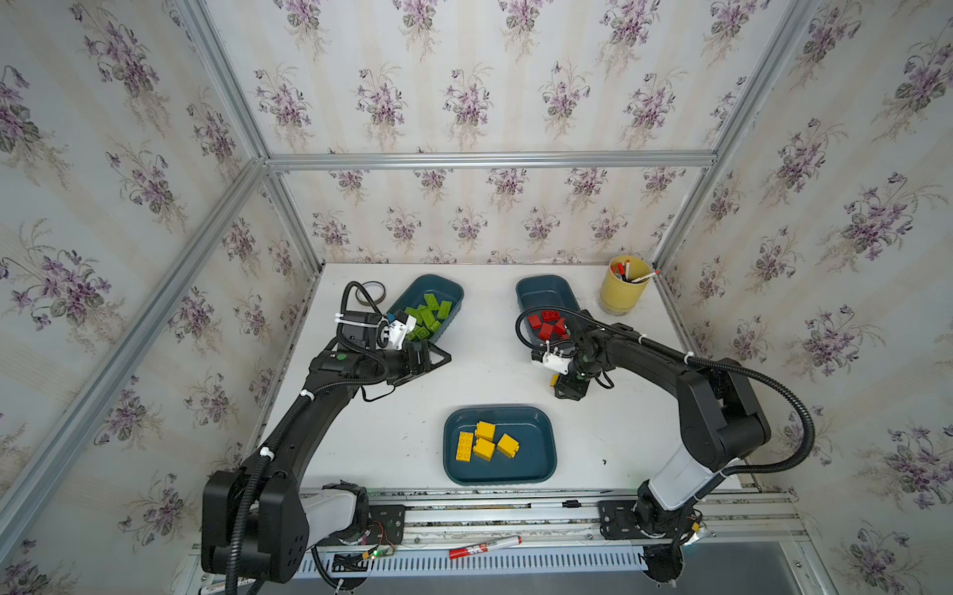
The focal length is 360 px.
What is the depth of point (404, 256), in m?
1.248
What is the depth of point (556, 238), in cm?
122.0
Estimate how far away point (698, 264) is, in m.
1.108
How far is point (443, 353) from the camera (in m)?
0.751
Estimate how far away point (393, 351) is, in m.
0.715
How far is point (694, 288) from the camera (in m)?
1.120
